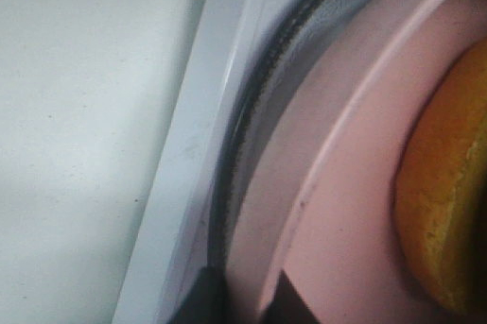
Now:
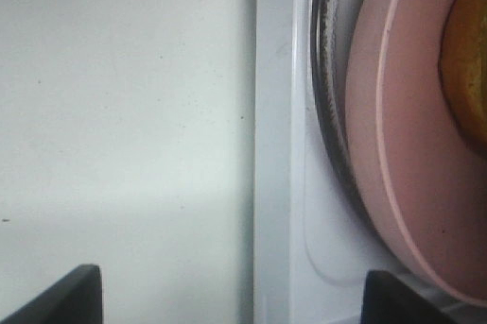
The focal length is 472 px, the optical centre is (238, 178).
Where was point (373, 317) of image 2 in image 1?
on the gripper
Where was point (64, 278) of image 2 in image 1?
on the gripper
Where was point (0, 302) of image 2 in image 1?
out of view
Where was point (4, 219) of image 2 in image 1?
out of view
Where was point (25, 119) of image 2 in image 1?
out of view
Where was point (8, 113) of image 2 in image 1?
out of view
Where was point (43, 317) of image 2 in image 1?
on the gripper
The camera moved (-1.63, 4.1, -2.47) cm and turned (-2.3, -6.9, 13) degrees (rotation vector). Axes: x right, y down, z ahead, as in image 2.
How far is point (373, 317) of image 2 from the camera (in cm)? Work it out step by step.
In image 1: it moves with the camera, so can't triangulate
Depth by eye ≈ 11.6 cm
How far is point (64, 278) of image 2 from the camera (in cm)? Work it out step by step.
In image 1: it moves with the camera, so can't triangulate
Depth by eye ≈ 10.5 cm
